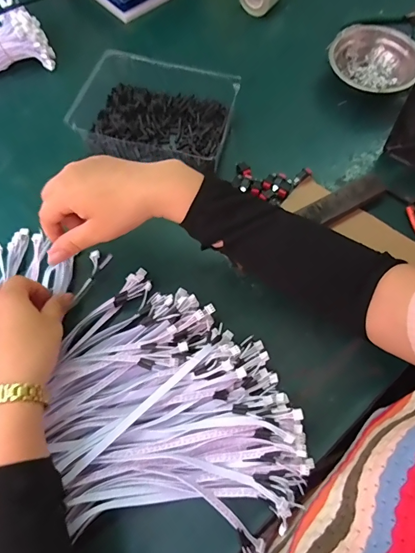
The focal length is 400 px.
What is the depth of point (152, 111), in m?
0.471
